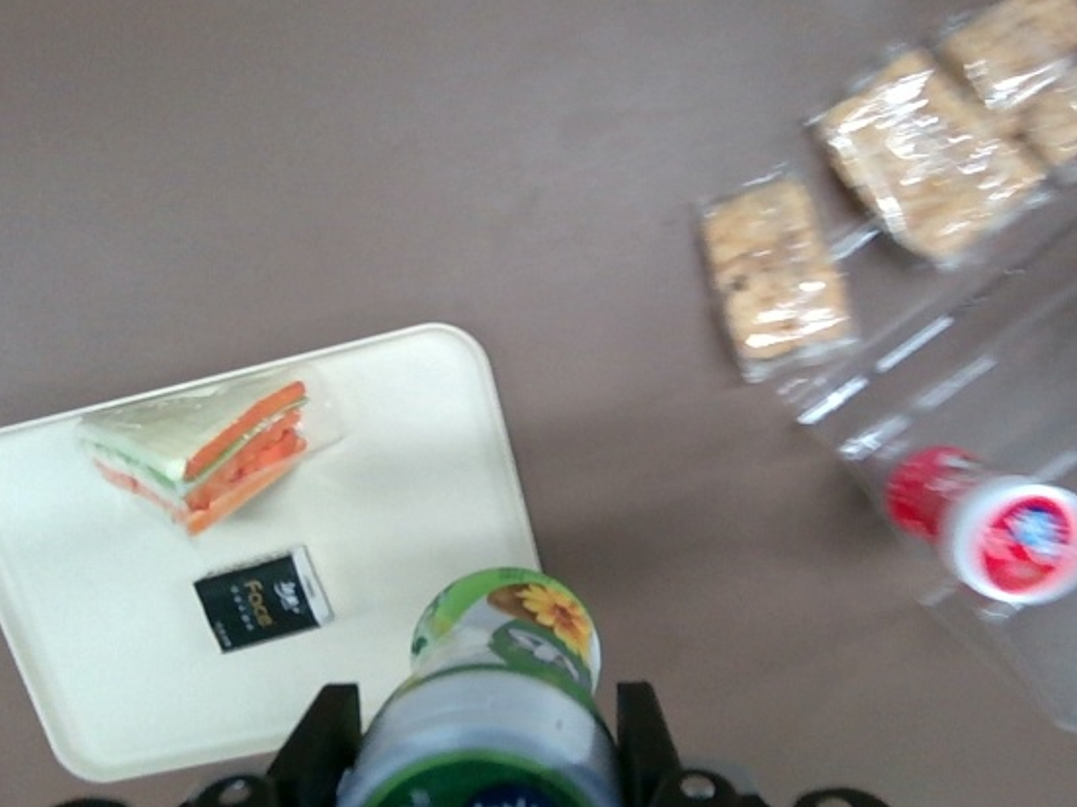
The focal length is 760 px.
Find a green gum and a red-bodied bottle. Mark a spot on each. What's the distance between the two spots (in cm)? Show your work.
Green gum: at (485, 766), depth ≈ 12.3 cm
Red-bodied bottle: at (993, 532), depth ≈ 32.0 cm
Difference in the image plane ≈ 20.4 cm
Depth difference = 32.0 - 12.3 = 19.7 cm
Distance = √(difference in the image plane² + depth difference²) = √(20.4² + 19.7²) = 28.4 cm
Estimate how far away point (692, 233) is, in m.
0.462
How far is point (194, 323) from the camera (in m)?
0.489
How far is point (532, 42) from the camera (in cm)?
44.2
